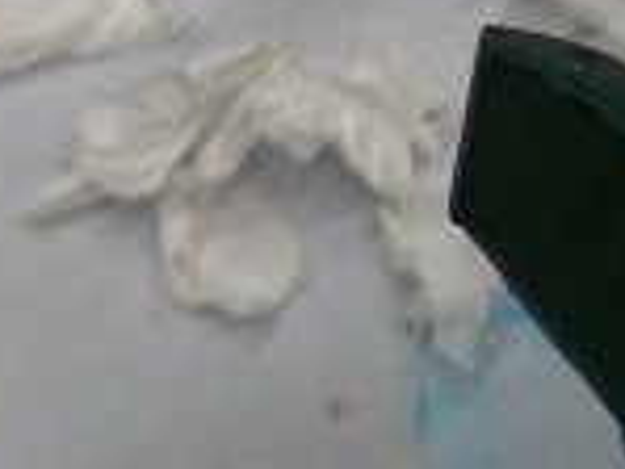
The z-distance from the camera to the spot at [329, 462] is 18 cm.
Given the spot at [287, 31] and the spot at [186, 123], the farther one from the lens is the spot at [287, 31].
Comparing the spot at [81, 278] with the spot at [513, 85], the nearer to the camera is the spot at [513, 85].
